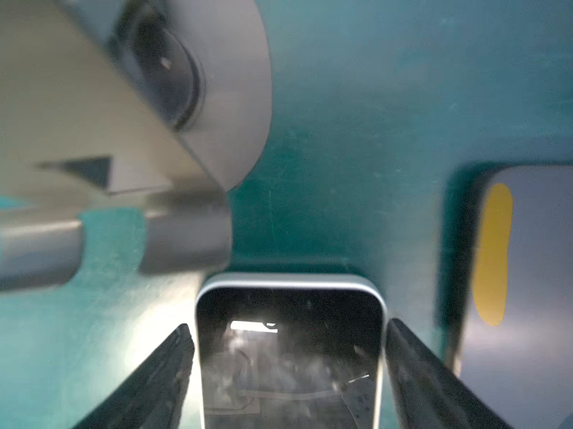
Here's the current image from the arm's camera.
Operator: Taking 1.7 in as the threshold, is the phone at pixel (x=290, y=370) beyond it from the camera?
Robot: Yes
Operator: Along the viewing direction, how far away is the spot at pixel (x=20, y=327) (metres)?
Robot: It's roughly 0.108 m from the lens.
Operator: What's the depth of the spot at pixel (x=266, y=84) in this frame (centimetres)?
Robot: Looks like 8.4 cm.
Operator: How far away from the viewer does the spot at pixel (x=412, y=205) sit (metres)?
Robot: Approximately 0.093 m.
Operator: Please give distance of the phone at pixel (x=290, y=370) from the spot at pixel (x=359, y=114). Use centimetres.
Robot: approx 9.7 cm
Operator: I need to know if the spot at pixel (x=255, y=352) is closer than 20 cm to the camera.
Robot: Yes
